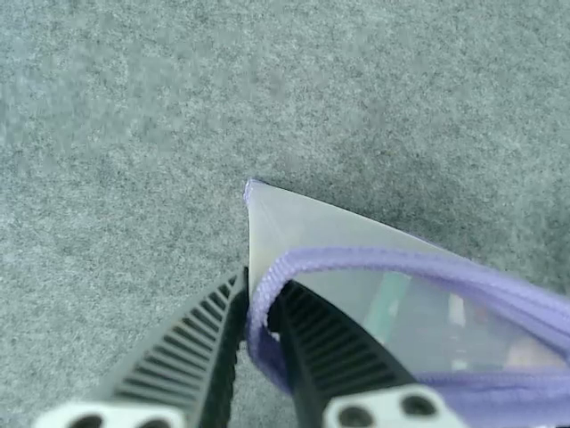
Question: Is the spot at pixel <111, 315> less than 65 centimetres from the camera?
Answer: yes

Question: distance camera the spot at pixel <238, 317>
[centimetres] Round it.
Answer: 11 centimetres

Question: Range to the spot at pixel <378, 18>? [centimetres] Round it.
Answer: 33 centimetres

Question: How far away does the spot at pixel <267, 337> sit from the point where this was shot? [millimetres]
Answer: 114 millimetres

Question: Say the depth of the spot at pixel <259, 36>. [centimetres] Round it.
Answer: 32 centimetres

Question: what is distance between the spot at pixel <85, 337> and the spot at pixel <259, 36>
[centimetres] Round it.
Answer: 25 centimetres

